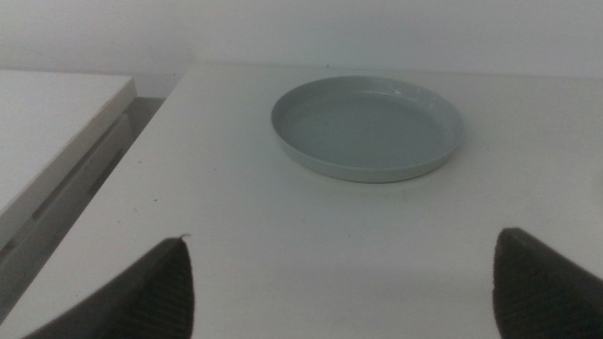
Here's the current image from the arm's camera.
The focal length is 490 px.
The forward offset of the grey bowl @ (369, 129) from the gripper's fingertips along the tool axis is 35.4 cm.
Measured sideways from the fingers, the position of the grey bowl is 3.8 cm right.
